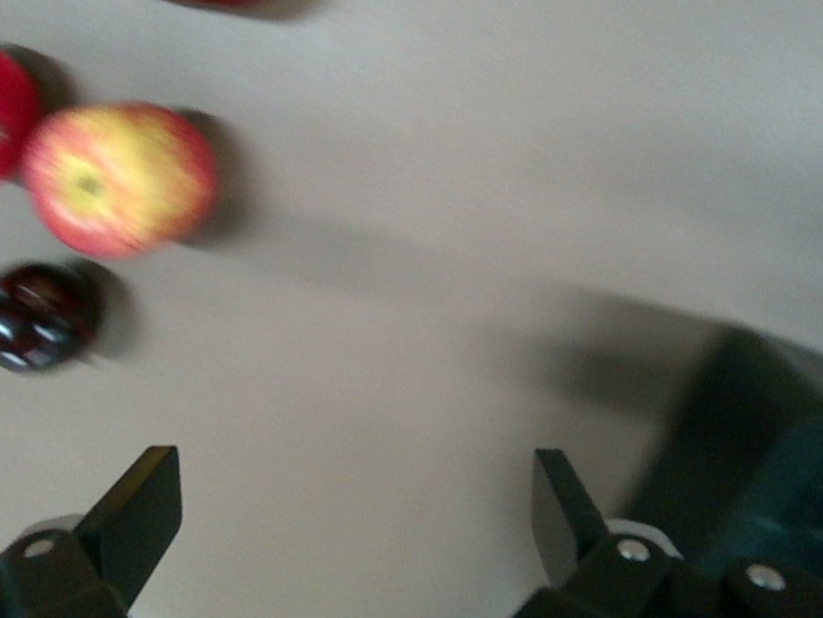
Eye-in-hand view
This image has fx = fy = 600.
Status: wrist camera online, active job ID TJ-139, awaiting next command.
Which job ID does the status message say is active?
TJ-139

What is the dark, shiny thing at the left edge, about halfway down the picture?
a dark, glossy, rounded fruit-like object

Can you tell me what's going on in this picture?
A gripper with two black fingers is over a pale surface with a red and yellow apple, other red and dark rounded items at the left and top, and a dark box-like object at the lower right.

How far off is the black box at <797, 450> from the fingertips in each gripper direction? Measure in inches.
5.3 to the right, 0.0 up, 0.7 forward

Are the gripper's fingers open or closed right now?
open

